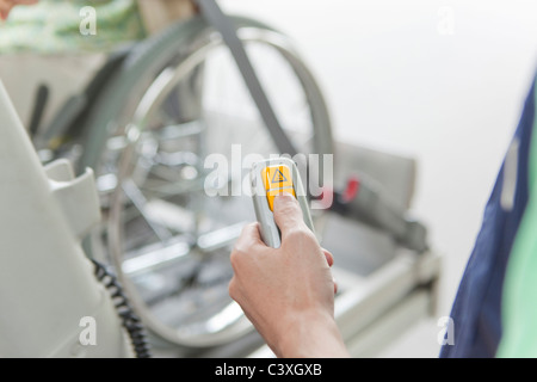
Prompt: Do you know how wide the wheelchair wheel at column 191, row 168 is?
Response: About 0.63 metres.

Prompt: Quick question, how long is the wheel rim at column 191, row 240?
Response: About 0.57 metres.

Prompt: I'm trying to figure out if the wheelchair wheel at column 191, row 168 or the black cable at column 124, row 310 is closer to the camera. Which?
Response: The black cable.

